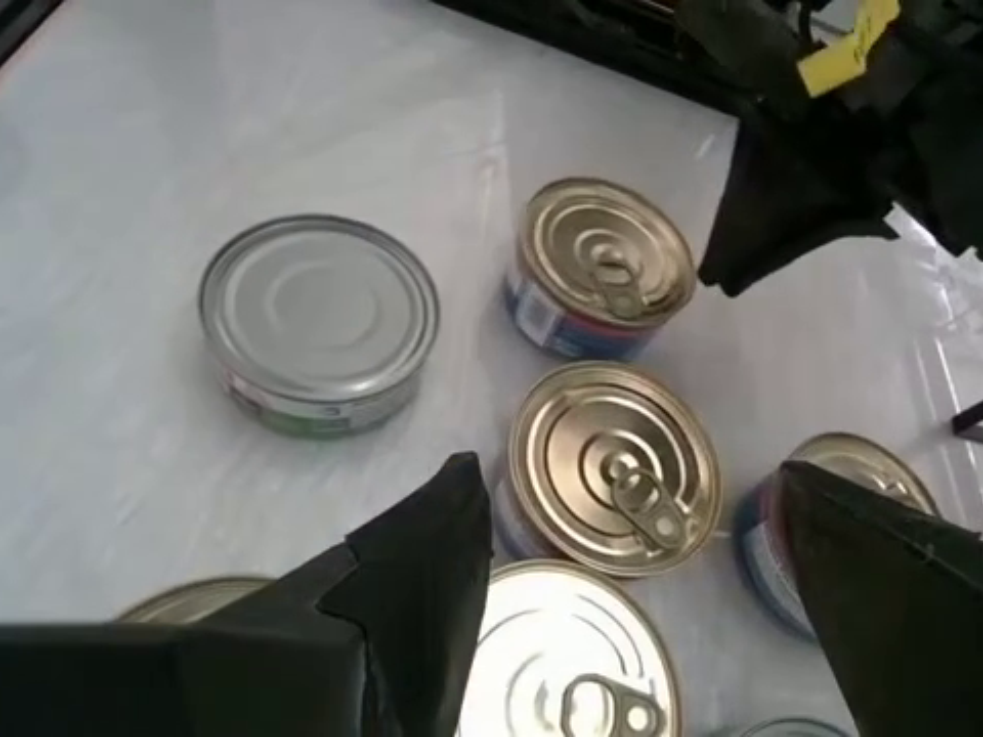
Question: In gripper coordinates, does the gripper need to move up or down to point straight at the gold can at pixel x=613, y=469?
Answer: down

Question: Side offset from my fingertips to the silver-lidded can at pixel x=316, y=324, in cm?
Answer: 11.1 cm left

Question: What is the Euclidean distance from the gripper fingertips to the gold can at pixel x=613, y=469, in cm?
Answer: ~14.0 cm

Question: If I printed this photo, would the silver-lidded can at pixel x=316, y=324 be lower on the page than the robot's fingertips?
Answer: no

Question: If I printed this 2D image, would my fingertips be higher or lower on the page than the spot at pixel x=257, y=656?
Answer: higher

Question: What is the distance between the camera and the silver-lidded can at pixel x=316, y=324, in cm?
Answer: ~24.6 cm

